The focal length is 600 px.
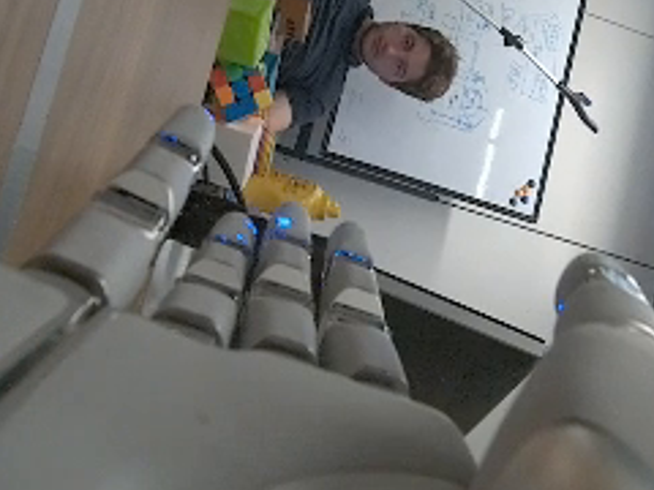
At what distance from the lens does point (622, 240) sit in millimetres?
2253

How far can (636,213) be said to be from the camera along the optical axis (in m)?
2.253

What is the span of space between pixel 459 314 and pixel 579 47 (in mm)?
1826

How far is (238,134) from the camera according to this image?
66.9 centimetres

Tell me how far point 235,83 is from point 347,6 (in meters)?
1.037

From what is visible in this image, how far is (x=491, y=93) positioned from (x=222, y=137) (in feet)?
5.048

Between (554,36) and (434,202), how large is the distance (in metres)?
0.690

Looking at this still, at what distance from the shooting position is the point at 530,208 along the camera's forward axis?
2032 mm

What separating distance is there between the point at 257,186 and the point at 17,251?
613mm

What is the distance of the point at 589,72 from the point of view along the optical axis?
2.204 metres

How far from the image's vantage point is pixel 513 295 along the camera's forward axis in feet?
7.321

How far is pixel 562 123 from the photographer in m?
2.200

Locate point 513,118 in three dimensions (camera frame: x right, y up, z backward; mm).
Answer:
(652, 408, -2005)

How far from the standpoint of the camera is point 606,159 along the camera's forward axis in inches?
87.72

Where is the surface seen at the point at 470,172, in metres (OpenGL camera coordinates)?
(0.496, 0.231, -2.005)

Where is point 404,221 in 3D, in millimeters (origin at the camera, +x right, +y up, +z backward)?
(294, 82, -2188)

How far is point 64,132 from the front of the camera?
0.272m
